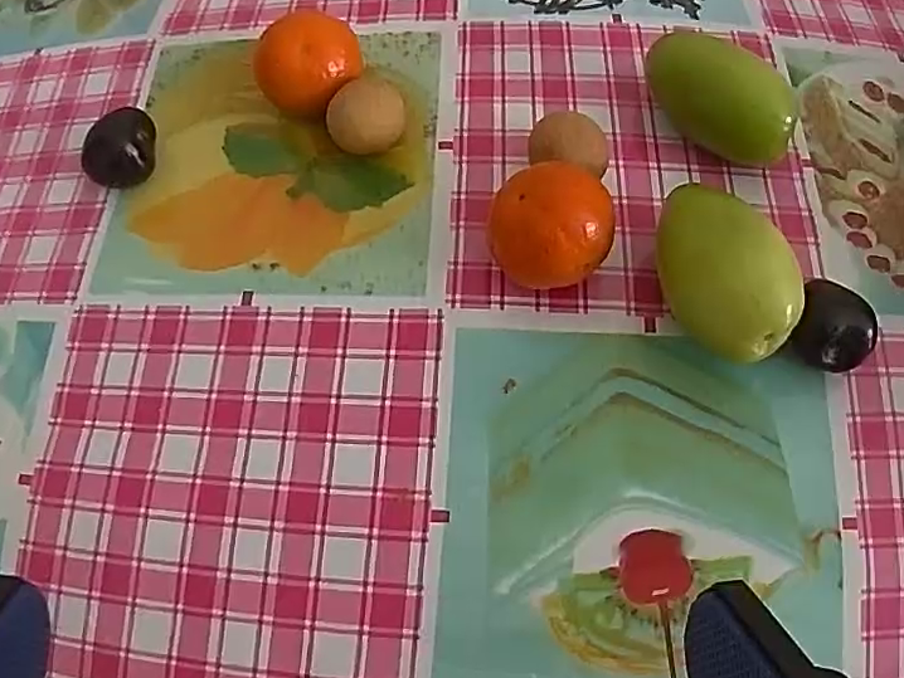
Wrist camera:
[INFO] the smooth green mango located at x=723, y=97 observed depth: 21cm
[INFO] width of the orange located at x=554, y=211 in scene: 4cm
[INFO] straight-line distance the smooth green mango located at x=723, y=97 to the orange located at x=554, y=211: 7cm
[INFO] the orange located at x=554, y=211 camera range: 20cm
